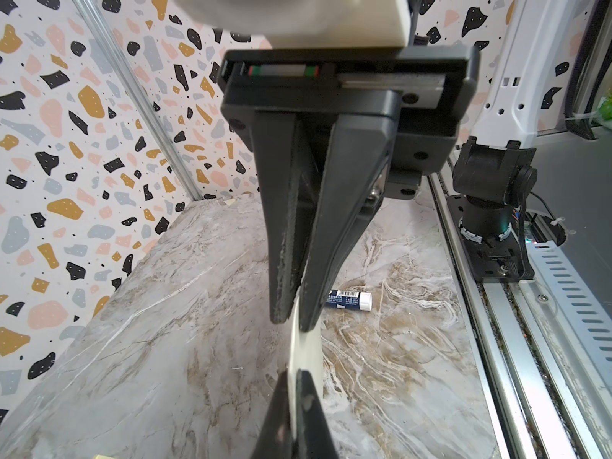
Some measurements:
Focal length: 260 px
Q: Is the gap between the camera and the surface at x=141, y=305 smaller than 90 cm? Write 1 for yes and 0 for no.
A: 1
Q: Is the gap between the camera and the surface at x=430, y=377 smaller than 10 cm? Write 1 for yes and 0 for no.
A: 0
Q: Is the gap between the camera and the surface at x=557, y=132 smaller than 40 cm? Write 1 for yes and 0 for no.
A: 0
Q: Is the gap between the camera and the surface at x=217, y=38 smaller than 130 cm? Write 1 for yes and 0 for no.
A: 1
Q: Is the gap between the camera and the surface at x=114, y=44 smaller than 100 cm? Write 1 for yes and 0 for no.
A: 1
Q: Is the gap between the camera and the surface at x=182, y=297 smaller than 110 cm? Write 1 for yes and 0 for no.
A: 1
